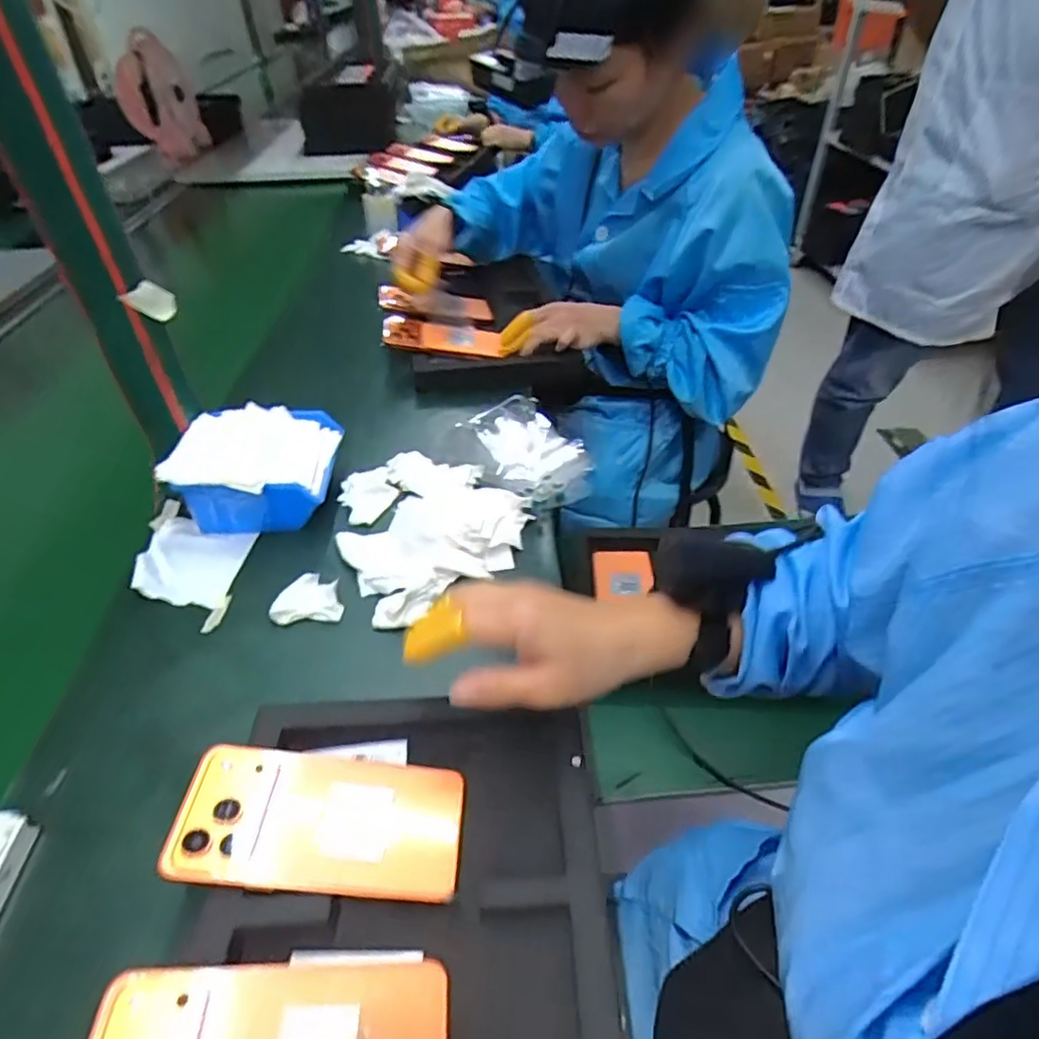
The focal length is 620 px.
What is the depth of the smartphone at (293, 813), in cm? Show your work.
Edges: (177, 811), (460, 839)
True size parallel to the image plane ≈ 17.0 cm
Size in pixels = √((460 - 177)² + (839 - 811)²) = 284 px
Distance = focal length × true size / size in pixels = 620 × 17.0 / 284 = 37.1 cm
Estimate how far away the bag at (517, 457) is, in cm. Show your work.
Edges: (504, 400), (561, 505)
True size parallel to the image plane ≈ 13.4 cm
Size in pixels = √((561 - 504)² + (505 - 400)²) = 119 px
Distance = focal length × true size / size in pixels = 620 × 13.4 / 119 = 69.8 cm
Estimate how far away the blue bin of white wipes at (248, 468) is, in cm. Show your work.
Edges: (154, 468), (333, 468)
True size parallel to the image plane ≈ 17.8 cm
Size in pixels = 333 - 154 = 179 px
Distance = focal length × true size / size in pixels = 620 × 17.8 / 179 = 61.7 cm
